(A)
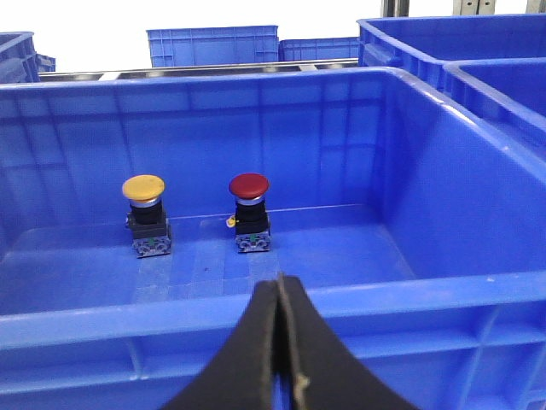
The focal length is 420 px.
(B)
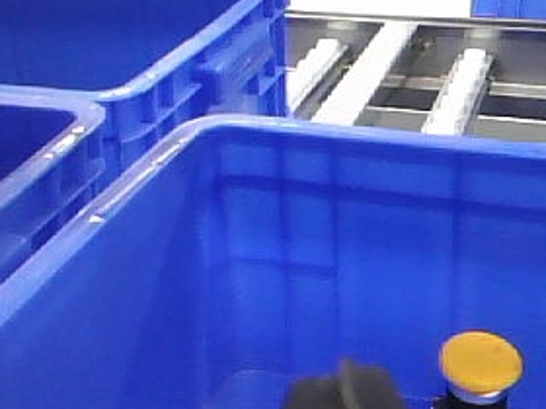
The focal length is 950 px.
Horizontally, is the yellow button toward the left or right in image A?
left
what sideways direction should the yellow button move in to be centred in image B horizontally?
left
